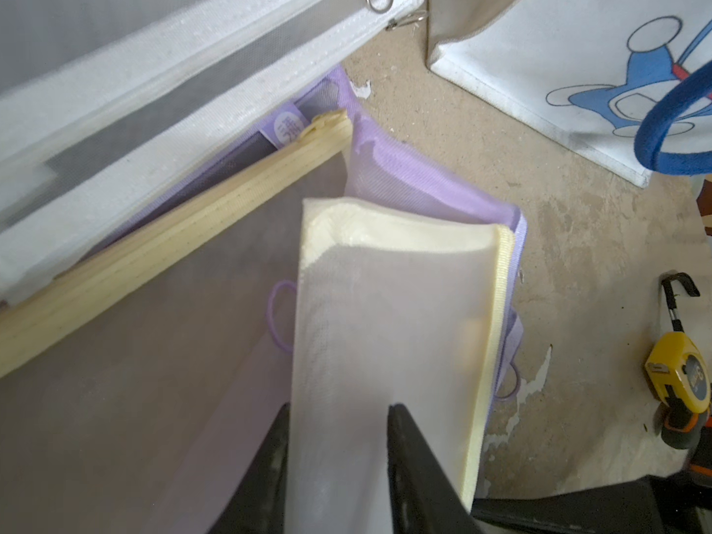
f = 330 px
The separation between the fingertips and the yellow tape measure at pixel (680, 378) measures 335 mm.
